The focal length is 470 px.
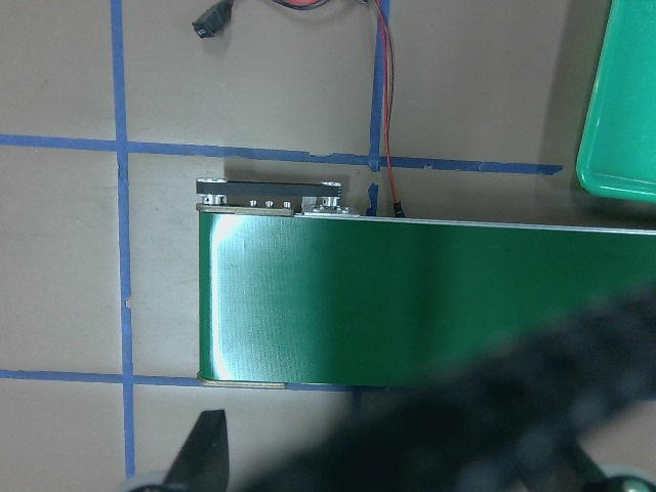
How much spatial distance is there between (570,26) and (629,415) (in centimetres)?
41.9

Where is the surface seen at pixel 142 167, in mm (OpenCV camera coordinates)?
(-181, -74, 454)

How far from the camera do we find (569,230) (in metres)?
0.405

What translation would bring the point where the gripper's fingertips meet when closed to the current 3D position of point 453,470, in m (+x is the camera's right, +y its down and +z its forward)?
(0.040, 0.038, 0.042)

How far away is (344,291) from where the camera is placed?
0.406 m

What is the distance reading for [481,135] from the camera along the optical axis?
45.9cm

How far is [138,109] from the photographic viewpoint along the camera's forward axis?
44.3 cm

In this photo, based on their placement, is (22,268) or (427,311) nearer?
(427,311)

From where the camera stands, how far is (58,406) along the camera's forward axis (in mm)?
501

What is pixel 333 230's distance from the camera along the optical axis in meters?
0.395

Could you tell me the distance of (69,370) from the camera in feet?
1.617

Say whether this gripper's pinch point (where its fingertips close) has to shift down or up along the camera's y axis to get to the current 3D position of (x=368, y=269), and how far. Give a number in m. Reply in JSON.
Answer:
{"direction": "up", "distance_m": 0.038}

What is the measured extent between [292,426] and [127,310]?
21.4 cm

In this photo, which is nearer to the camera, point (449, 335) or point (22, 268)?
point (449, 335)

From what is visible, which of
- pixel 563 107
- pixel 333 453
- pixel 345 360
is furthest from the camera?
pixel 563 107

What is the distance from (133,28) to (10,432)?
43.7cm

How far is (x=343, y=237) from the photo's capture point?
396 mm

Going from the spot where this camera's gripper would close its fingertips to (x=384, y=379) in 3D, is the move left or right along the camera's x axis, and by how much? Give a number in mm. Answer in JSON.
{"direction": "right", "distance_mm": 35}

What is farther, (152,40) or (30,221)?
(30,221)

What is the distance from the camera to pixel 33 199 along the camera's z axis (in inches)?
17.96

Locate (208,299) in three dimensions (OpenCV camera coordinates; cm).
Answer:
(-10.5, 4.7, 40.3)

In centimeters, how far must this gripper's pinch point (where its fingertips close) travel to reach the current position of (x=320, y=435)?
38.7

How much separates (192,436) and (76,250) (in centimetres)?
40.4

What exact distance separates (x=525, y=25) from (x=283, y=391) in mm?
433

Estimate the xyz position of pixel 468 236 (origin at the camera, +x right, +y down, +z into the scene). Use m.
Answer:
(0.115, -0.007, 0.400)

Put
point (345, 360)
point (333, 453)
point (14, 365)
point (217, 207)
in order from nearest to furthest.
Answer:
point (333, 453) → point (217, 207) → point (345, 360) → point (14, 365)

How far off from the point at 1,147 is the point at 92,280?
15.0cm
